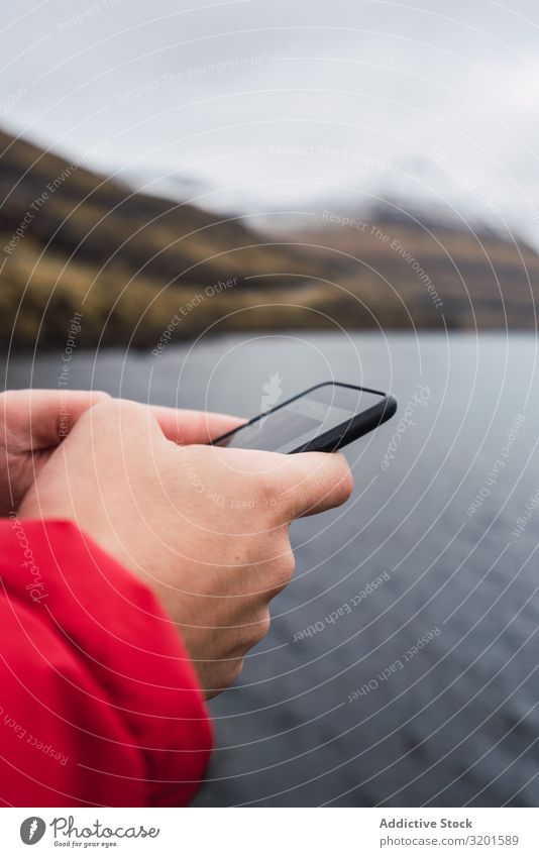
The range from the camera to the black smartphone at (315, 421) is 45 cm.
